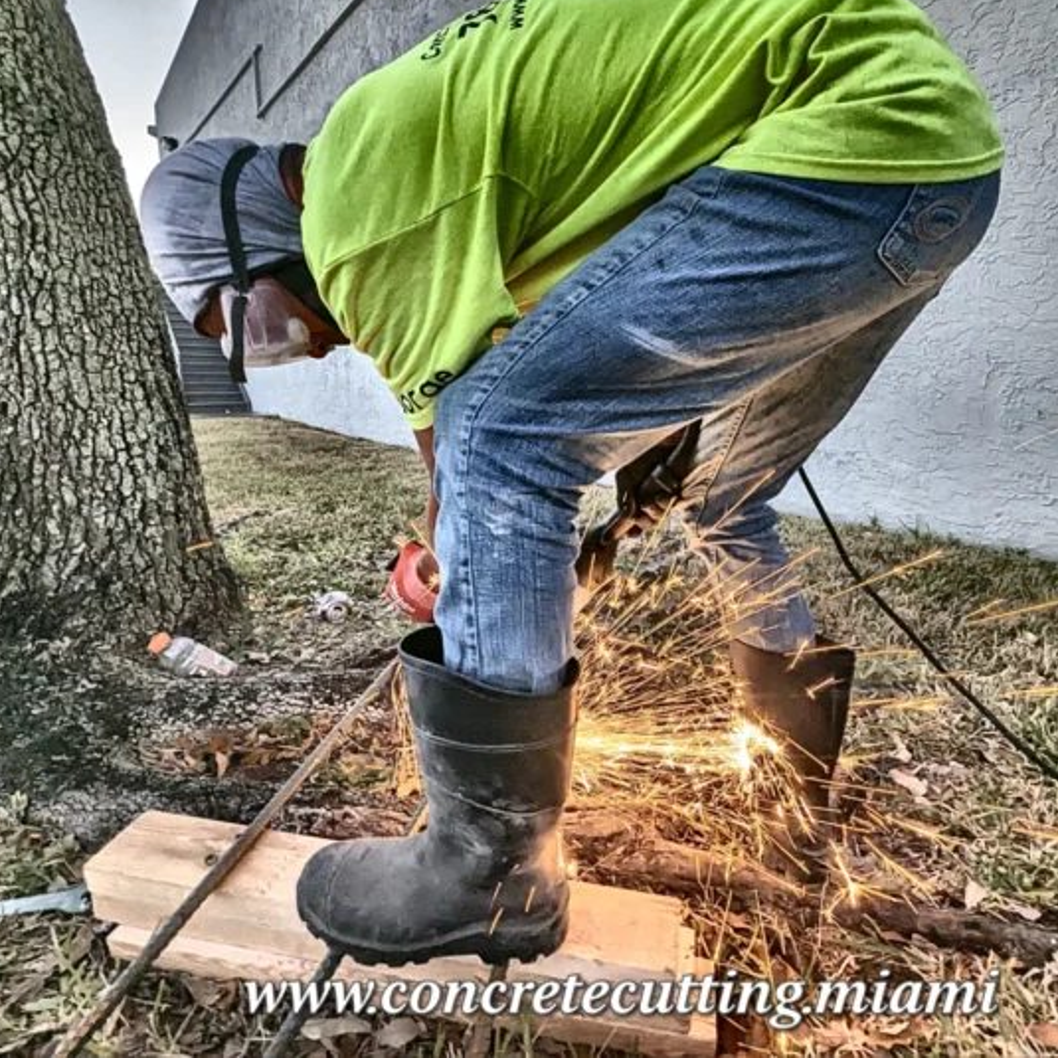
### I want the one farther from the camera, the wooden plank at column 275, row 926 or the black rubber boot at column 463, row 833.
The wooden plank.

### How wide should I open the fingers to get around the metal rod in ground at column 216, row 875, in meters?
Approximately 0.02m.

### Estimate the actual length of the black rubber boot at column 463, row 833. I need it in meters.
Approximately 0.36m.

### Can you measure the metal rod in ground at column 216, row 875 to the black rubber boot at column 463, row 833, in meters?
Approximately 0.40m.

